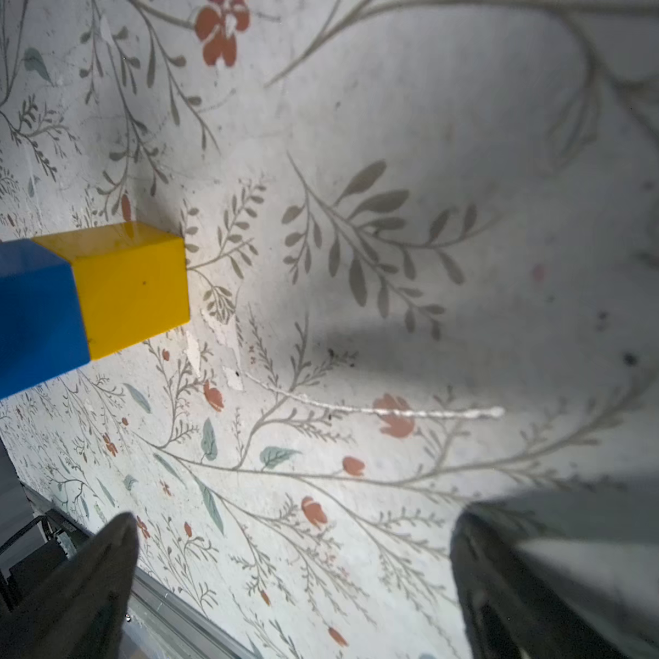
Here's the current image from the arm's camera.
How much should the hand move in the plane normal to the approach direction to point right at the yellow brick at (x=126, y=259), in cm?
5.6 centimetres left, 5.2 centimetres up.
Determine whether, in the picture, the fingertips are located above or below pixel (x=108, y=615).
Above.
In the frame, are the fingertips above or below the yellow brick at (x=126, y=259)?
Below.
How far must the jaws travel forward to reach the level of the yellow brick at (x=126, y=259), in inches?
Roughly 2.0 inches.
